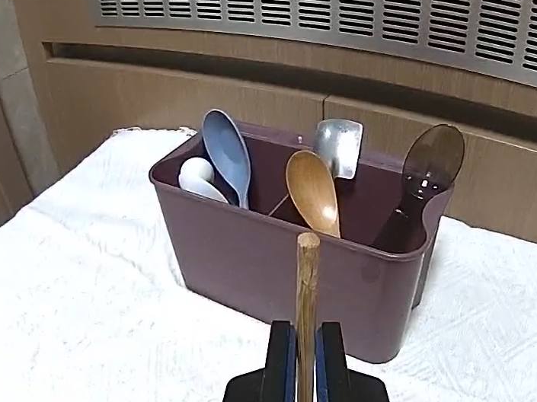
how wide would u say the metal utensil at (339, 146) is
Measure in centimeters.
A grasp on the metal utensil at (339, 146) requires a jaw opening of about 3.3 cm.
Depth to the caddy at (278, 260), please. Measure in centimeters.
The z-distance from the camera to the caddy at (278, 260) is 27.7 cm.
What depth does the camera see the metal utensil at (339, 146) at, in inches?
The z-distance from the camera to the metal utensil at (339, 146) is 12.0 in.
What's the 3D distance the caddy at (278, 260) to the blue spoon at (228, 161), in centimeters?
A straight line from the caddy at (278, 260) to the blue spoon at (228, 161) would be 10.2 cm long.
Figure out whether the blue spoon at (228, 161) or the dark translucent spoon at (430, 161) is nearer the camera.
Of the dark translucent spoon at (430, 161) and the blue spoon at (228, 161), the lower depth value goes to the dark translucent spoon.
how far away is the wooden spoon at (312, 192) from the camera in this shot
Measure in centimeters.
Seen from the camera, the wooden spoon at (312, 192) lies at a depth of 29.1 cm.
